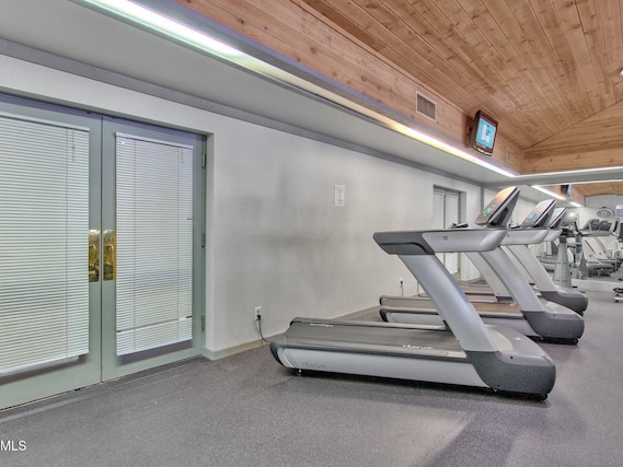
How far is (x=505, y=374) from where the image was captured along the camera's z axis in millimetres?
2286

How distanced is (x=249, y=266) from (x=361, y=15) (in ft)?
7.46

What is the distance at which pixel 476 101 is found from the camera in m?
4.08

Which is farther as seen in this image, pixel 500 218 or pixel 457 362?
pixel 500 218

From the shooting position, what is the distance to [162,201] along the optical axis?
109 inches

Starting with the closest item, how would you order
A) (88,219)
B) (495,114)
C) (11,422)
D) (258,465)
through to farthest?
(258,465)
(11,422)
(88,219)
(495,114)

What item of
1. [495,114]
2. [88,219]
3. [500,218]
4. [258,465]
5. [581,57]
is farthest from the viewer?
[495,114]

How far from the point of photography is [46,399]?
217 centimetres

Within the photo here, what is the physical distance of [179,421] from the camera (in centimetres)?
197

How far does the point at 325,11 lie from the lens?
242 cm

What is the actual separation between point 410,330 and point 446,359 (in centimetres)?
54

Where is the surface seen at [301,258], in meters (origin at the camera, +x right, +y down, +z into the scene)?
(-0.12, 0.28, 3.71)

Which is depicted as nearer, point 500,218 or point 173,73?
point 173,73

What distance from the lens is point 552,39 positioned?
9.63 feet

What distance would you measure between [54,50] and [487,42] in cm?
326

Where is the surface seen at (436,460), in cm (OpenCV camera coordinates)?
(62, 113, 168)

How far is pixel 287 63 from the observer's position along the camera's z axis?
2.19 m

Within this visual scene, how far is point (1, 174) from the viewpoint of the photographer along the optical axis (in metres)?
2.00

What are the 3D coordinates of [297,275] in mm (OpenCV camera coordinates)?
(-163, 461, 3676)

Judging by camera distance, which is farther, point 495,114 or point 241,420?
point 495,114

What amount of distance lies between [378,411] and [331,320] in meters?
1.07

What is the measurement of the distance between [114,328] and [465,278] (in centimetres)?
685

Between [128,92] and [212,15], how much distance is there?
102cm
